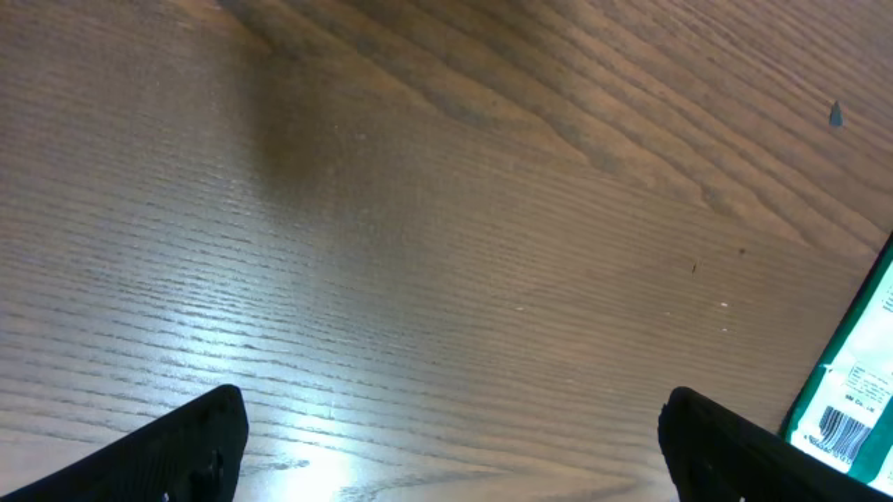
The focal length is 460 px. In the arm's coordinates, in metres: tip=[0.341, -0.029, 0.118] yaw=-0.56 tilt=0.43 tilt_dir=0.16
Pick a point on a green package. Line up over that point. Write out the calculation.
Green package: at (839, 424)
Spot straight below the gripper: (360, 276)
Error right in the picture ≈ 0.332 m
Error up in the picture ≈ -0.126 m
Picture right, in the arm's axes = (cos(yaw), sin(yaw)) = (cos(-0.56), sin(-0.56)) = (0.847, -0.531)
Picture up, in the arm's axes = (-sin(yaw), cos(yaw)) = (0.531, 0.847)
Move = error right · picture right + error up · picture up = 0.332 · (0.847, -0.531) + (-0.126) · (0.531, 0.847) = (0.214, -0.283) m
New position = tip + move = (0.341, -0.029) + (0.214, -0.283) = (0.555, -0.312) m
Length of the move = √(0.214² + (-0.283)²) = 0.355 m
Lined up before moving (within 0.02 m)? 0.355 ≥ 0.02, so no
